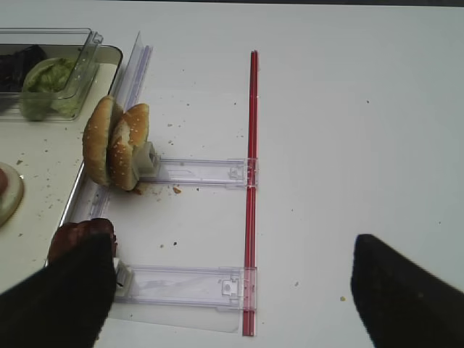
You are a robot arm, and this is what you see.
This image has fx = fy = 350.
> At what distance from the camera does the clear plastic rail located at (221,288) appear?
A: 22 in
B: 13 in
B: 13 in
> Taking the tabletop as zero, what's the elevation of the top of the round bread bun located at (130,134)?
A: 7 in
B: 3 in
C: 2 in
B: 3 in
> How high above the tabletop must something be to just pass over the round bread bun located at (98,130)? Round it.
4 in
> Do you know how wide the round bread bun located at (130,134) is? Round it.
1 in
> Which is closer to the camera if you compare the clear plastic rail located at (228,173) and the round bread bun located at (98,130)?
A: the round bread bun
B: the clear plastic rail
A: the round bread bun
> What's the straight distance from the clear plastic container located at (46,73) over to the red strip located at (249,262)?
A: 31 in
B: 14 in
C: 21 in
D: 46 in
B: 14 in
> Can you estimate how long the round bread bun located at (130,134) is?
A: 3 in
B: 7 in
A: 3 in
